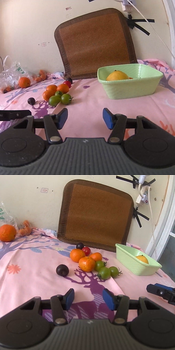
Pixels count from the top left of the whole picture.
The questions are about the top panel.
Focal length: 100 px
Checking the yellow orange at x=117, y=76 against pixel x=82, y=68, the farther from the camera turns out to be pixel x=82, y=68.
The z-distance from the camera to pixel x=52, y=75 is 22.4 inches.
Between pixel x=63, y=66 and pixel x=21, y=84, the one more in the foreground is pixel x=21, y=84.
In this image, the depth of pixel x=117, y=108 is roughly 8.0 inches.
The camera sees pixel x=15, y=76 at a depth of 19.8 inches.
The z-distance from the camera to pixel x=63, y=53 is 20.5 inches.
